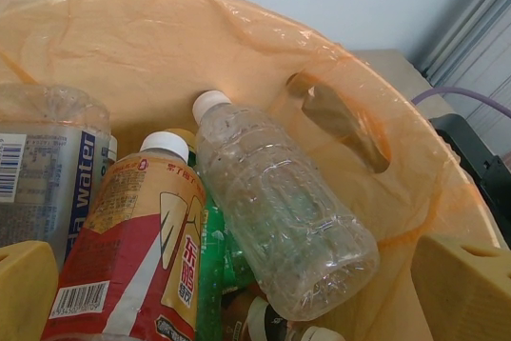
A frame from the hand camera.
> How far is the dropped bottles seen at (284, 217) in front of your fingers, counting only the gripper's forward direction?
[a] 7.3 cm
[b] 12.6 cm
a
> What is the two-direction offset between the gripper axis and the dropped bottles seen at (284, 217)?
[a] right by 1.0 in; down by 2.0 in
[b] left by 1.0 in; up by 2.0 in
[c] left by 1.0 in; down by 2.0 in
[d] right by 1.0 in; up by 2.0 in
a
